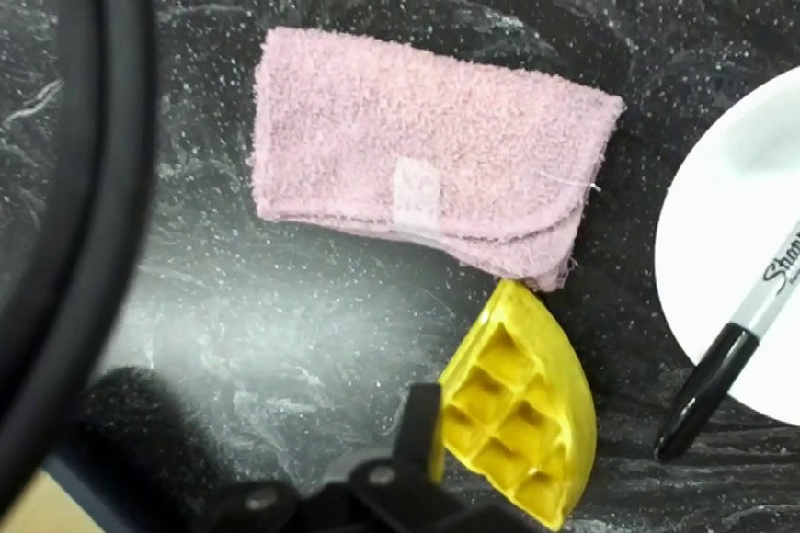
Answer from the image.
Hit the sharpie from its right side, as seen in the image: would it move toward the picture's middle?

yes

If the sharpie were pushed sideways toward the image's nearest edge, would it go left or right?

right

